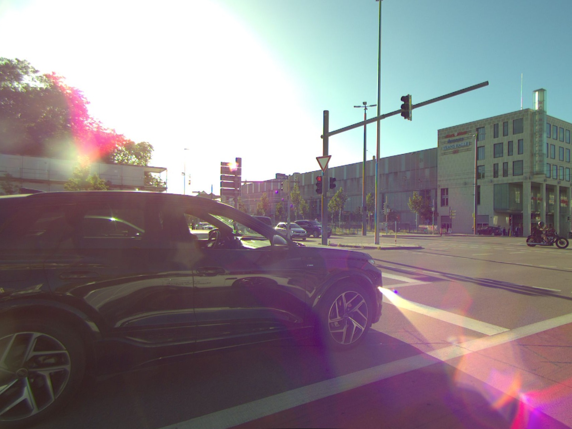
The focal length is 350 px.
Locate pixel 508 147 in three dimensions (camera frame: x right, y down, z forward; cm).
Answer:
(3949, -1141, 6026)

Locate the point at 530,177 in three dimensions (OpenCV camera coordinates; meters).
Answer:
(42.37, -6.11, 58.48)

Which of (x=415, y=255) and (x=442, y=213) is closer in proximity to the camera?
(x=415, y=255)

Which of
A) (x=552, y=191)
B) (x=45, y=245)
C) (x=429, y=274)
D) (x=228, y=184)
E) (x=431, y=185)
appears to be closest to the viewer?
(x=45, y=245)

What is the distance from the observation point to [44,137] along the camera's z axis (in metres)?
52.1

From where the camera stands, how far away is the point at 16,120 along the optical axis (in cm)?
4909

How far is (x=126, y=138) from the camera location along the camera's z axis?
215 feet

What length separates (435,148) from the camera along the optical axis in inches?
2865

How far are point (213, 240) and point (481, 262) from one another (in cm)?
1002

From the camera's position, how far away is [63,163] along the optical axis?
4315 centimetres

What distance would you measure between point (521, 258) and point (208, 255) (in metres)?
12.8

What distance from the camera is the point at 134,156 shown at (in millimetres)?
67994

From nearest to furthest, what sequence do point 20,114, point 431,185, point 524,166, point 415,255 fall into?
point 415,255 < point 20,114 < point 524,166 < point 431,185

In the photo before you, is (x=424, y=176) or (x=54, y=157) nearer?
(x=54, y=157)

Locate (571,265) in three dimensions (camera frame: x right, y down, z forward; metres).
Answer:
(9.31, 1.60, 10.90)

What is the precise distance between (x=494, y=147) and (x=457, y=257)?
60440 millimetres

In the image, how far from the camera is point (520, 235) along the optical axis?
22.1 metres

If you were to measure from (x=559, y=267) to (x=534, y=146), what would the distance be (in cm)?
5883

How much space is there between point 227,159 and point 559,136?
65.8 meters

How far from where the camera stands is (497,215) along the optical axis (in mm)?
63790

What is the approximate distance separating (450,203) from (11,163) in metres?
69.5

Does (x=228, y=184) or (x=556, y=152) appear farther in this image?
(x=556, y=152)

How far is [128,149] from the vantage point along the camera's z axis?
66.6 meters
